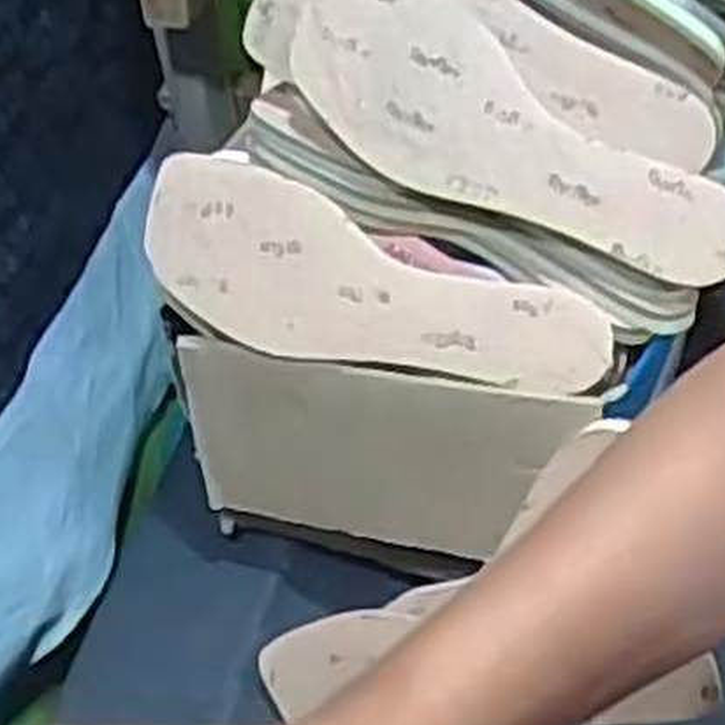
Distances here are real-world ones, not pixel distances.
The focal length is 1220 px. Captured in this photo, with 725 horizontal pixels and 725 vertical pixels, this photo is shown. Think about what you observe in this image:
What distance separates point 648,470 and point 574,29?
0.973ft

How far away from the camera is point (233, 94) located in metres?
1.084

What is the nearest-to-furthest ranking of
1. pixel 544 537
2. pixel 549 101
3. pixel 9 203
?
pixel 544 537 → pixel 549 101 → pixel 9 203

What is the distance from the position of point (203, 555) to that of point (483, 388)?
0.804 ft

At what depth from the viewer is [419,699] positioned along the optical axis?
1.127 ft

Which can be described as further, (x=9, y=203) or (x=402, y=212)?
(x=9, y=203)

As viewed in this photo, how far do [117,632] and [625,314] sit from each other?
350mm

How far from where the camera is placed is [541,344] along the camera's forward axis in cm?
60.0

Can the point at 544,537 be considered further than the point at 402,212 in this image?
No

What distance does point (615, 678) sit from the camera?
37.9 cm

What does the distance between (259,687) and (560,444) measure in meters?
0.234

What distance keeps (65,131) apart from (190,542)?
0.407 meters

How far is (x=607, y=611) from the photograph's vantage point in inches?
14.56

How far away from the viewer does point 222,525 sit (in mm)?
757

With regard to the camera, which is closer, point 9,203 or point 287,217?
point 287,217

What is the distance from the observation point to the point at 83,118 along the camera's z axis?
1.029m

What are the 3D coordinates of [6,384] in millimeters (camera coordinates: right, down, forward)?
(-266, 17, 916)

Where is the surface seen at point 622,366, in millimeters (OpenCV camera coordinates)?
(135, 3, 632)

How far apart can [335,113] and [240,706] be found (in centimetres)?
34.0

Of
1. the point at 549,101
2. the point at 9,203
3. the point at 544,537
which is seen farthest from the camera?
the point at 9,203

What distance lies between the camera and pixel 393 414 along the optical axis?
62.9 cm

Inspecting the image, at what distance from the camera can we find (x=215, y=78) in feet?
3.520

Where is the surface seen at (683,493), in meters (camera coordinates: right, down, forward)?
(0.102, 0.042, 0.383)
